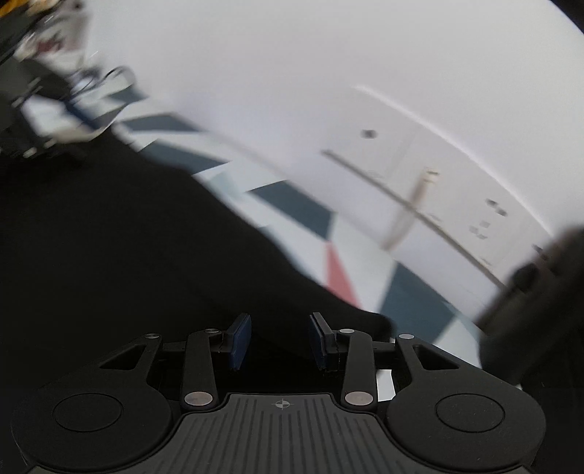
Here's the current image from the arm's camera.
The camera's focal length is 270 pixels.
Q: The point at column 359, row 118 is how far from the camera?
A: About 25.5 centimeters.
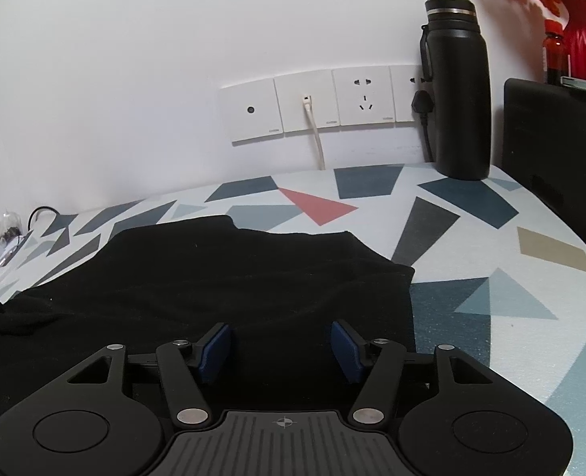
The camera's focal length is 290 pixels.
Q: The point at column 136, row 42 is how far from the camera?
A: About 32.9 centimeters.
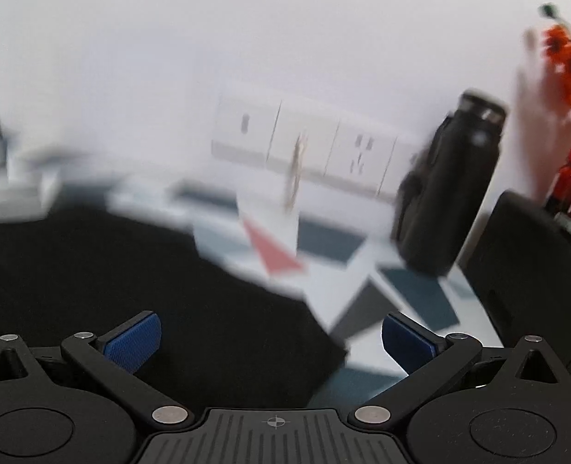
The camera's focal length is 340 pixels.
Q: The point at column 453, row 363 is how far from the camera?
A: About 6.6 centimeters.
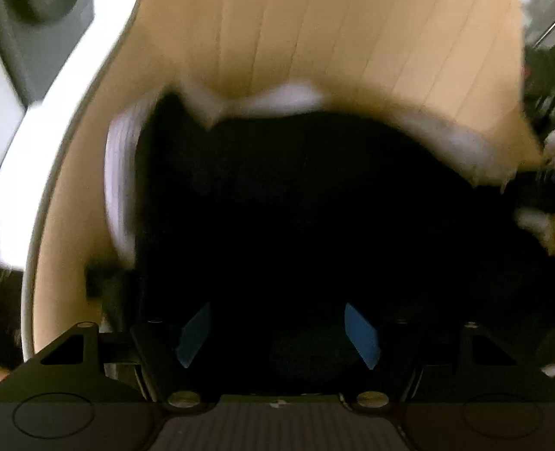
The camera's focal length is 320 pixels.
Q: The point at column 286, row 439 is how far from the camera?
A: About 4.9 centimeters.
